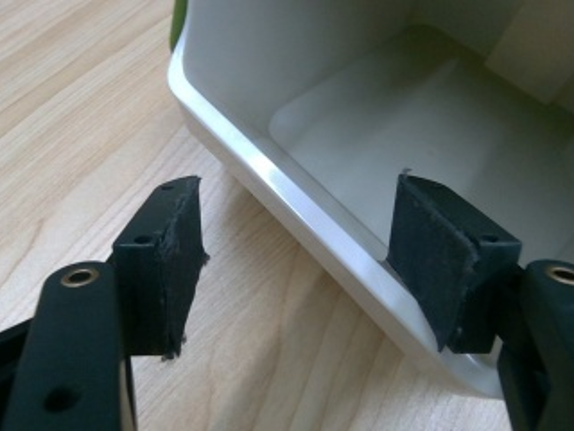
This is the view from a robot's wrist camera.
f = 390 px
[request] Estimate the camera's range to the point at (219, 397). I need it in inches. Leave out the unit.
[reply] 5.4
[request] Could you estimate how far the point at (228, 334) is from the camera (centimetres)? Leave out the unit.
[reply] 14.8
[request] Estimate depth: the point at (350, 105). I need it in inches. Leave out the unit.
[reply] 7.7
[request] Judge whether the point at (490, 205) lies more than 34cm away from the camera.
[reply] No
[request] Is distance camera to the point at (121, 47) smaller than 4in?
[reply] No
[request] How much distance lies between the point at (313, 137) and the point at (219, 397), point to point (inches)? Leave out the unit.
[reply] 4.7
